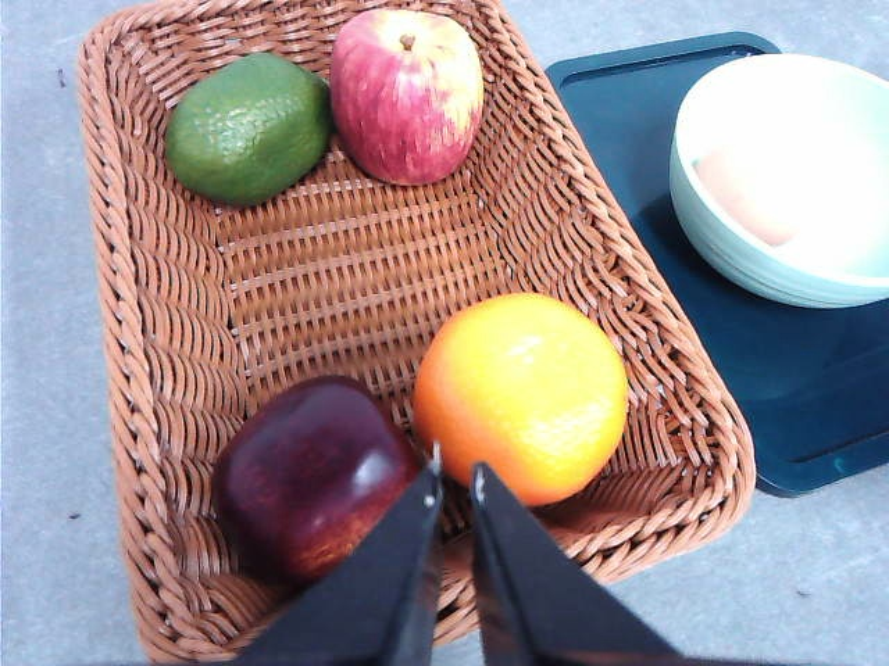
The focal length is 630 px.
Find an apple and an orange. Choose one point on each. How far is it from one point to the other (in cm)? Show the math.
Apple: at (406, 68), depth ≈ 26.4 cm
Orange: at (520, 391), depth ≈ 20.6 cm
Gap in the image plane ≈ 13.6 cm
Depth gap = 26.4 - 20.6 = 5.8 cm
Total distance = √(gap in the image plane² + depth gap²) = √(13.6² + 5.8²) = 14.8 cm
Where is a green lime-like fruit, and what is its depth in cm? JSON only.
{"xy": [247, 131], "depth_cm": 26.8}
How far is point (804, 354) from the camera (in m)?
0.30
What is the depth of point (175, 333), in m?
0.23
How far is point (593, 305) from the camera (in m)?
0.26
